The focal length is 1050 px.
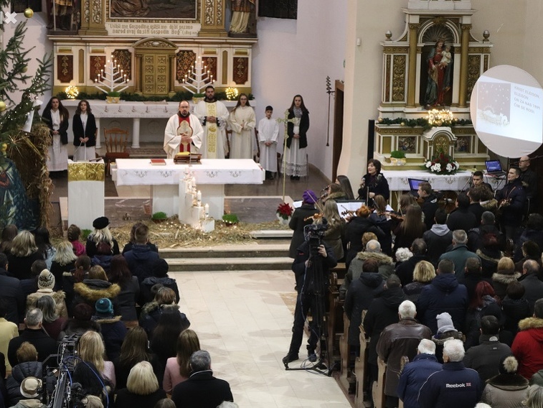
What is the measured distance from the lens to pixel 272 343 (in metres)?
12.2

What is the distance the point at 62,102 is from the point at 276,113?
4.64 meters

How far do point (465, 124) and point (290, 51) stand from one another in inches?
254

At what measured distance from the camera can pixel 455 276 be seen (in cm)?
1041

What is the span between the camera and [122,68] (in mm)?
22838

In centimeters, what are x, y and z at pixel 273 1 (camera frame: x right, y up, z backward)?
(5, 435, -2261)

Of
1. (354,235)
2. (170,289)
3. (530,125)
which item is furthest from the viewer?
(530,125)

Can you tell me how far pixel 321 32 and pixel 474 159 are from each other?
5.65 metres

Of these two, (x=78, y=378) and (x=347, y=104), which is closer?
(x=78, y=378)

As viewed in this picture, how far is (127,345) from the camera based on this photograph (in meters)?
8.25

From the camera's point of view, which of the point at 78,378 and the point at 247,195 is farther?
the point at 247,195

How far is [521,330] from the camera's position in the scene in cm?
862

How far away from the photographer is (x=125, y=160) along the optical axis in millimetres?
16507

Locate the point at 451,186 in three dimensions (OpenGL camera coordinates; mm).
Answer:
(2875, 281, -16819)

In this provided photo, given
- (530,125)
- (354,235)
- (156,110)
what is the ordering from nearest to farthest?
(354,235) < (530,125) < (156,110)

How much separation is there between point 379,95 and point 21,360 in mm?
10914

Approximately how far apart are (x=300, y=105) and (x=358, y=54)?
279 centimetres

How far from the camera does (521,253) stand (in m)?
11.6

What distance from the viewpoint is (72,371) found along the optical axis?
7262 mm

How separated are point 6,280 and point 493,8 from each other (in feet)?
35.9

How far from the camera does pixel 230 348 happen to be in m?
12.0

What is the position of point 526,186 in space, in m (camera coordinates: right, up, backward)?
(3.51, 0.24, -14.50)

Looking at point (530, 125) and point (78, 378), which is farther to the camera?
point (530, 125)
